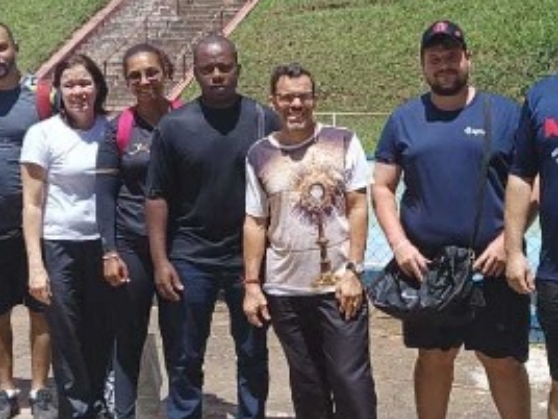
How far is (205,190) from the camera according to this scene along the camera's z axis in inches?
184

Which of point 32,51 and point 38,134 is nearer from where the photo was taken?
point 38,134

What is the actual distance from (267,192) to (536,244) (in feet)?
11.4

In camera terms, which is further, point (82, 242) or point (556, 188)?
point (82, 242)

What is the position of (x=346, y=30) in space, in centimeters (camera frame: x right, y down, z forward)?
(120, -315, 2022)

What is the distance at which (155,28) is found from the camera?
23422 millimetres

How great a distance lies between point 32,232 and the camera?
5.10m

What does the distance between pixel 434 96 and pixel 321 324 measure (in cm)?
99

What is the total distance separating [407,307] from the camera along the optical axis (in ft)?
14.0

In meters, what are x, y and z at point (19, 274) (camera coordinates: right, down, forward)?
(-1.25, 0.31, 5.68)

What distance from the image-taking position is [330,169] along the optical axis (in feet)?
14.7

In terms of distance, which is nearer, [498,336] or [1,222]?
[498,336]

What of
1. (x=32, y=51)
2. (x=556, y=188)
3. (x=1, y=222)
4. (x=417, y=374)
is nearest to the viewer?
(x=556, y=188)

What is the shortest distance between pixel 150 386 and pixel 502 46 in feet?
45.2

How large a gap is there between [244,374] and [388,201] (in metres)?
1.01

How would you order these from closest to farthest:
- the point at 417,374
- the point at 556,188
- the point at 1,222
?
the point at 556,188 → the point at 417,374 → the point at 1,222

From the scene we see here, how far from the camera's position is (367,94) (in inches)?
708

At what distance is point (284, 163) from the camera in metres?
4.49

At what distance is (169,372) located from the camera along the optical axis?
494cm

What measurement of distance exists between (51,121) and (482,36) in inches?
561

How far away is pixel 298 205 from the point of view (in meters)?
4.47

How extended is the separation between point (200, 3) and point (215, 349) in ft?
56.8

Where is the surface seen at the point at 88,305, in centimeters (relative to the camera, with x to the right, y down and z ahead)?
(-84, 43, 518)
